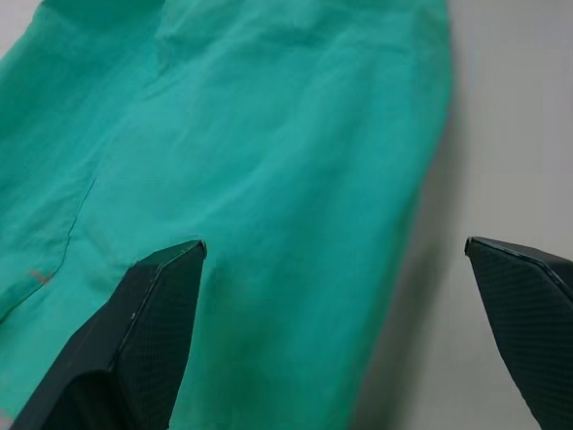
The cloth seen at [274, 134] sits 12 cm from the camera.
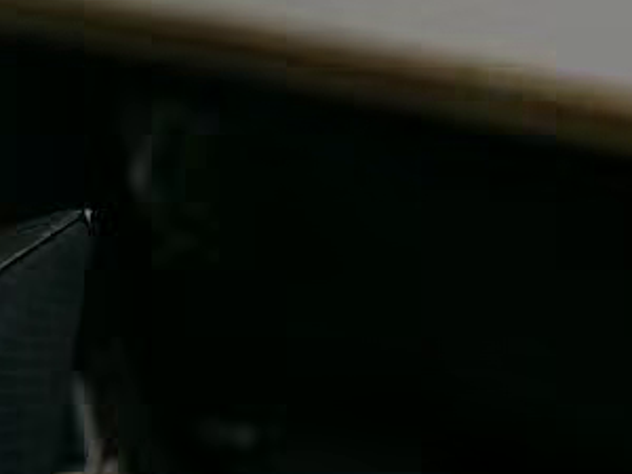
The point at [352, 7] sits 20 cm from the camera.
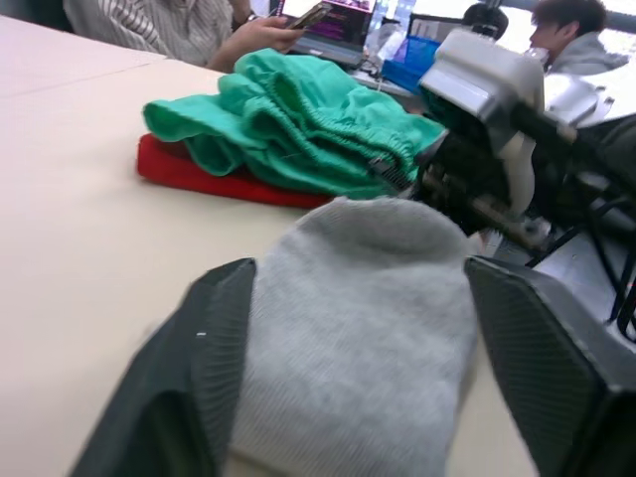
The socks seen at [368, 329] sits 12 cm from the camera.
